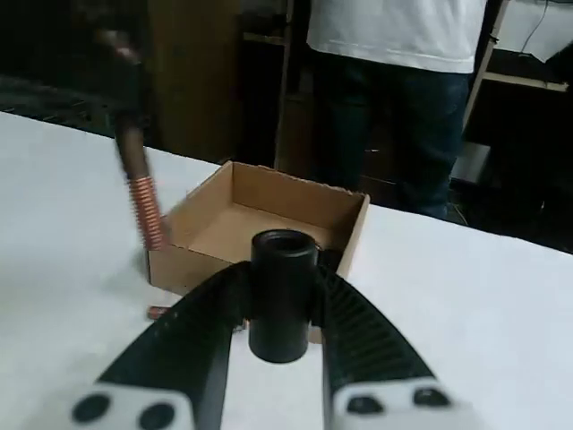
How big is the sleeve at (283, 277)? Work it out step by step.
Physical size ≈ 4.6 cm
Endpoints: (279, 363), (286, 229)
Apparent size = √((286 − 279)² + (363 − 229)²) = 134 px
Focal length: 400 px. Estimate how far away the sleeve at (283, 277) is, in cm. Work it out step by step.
Depth = focal length × physical size ÷ apparent size = 400 × 4.6 ÷ 134 = 13.7 cm
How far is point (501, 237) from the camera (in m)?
0.480
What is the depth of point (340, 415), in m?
0.074
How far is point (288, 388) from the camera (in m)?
0.270
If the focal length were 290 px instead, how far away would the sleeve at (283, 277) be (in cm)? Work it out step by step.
Depth = focal length × physical size ÷ apparent size = 290 × 4.6 ÷ 134 = 10.0 cm
